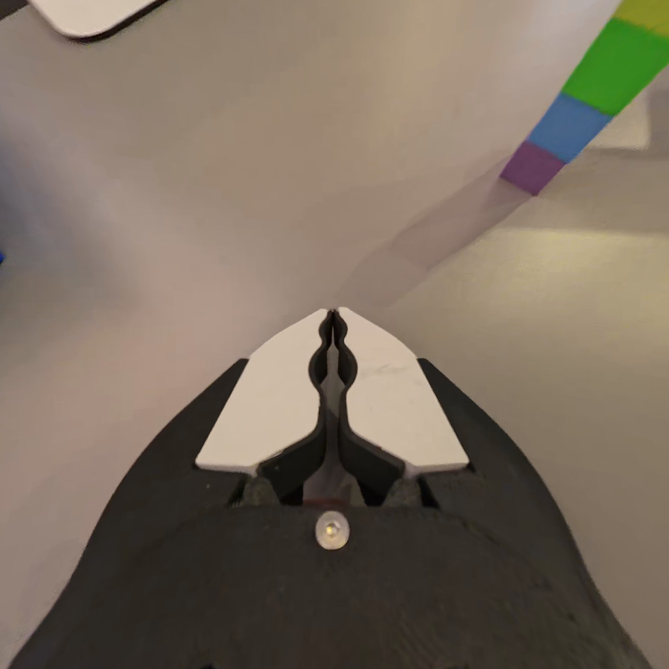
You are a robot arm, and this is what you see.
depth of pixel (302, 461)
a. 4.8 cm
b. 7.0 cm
b
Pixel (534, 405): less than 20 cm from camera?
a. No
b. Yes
b
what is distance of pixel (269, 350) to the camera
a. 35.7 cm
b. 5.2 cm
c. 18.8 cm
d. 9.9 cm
d
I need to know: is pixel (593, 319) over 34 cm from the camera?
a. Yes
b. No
b
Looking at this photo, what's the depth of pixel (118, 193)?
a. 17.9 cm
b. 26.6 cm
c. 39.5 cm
a
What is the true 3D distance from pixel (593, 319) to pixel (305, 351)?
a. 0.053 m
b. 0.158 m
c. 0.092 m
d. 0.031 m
b
